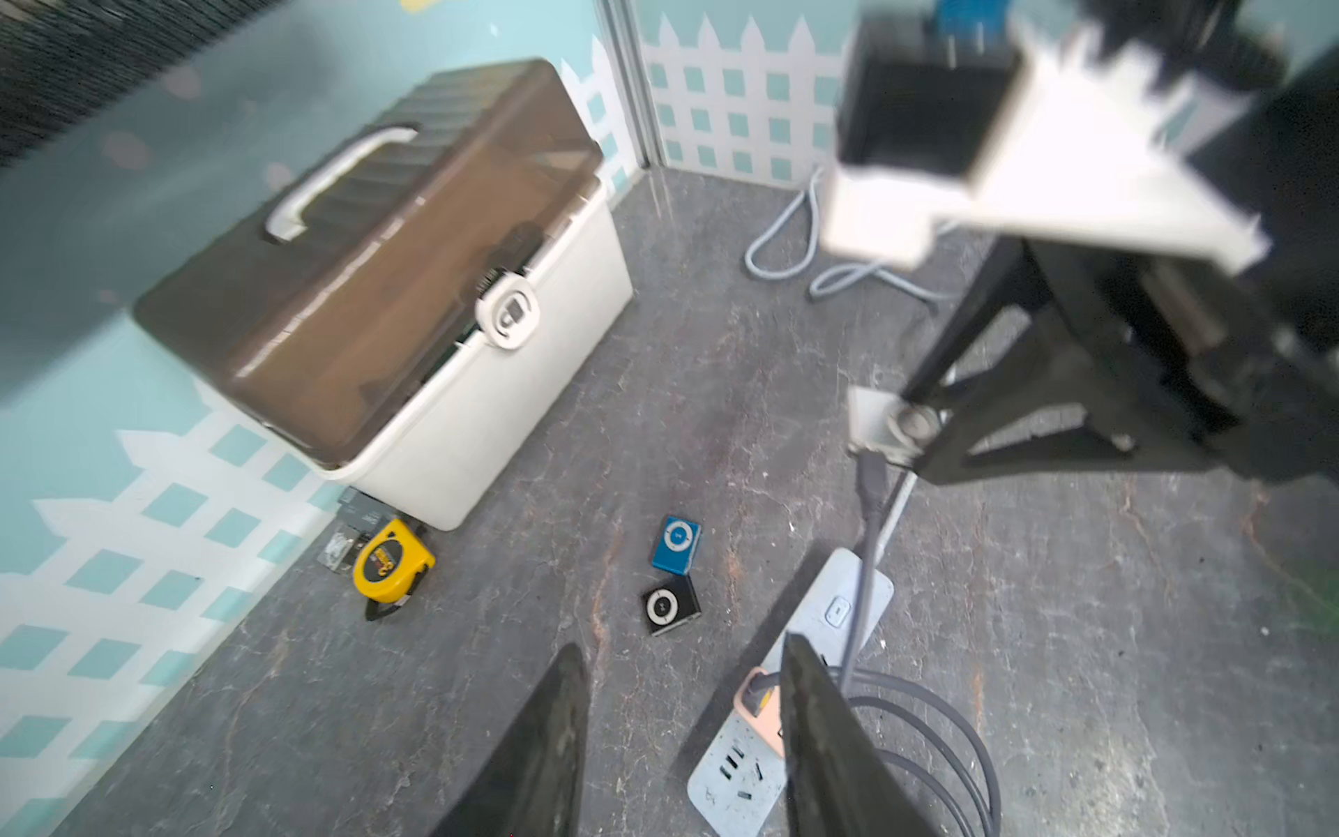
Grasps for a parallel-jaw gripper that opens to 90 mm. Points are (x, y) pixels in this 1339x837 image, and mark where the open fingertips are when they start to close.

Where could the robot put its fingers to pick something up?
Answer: [[662, 517], [692, 634]]

